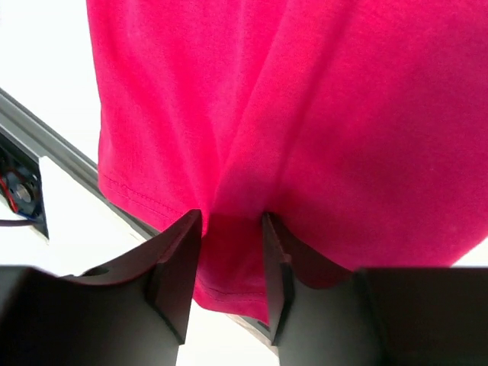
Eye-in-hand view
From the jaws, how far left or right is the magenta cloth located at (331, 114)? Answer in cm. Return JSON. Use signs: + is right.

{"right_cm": 4}

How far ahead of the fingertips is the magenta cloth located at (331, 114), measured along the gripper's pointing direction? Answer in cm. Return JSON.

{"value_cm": 1}

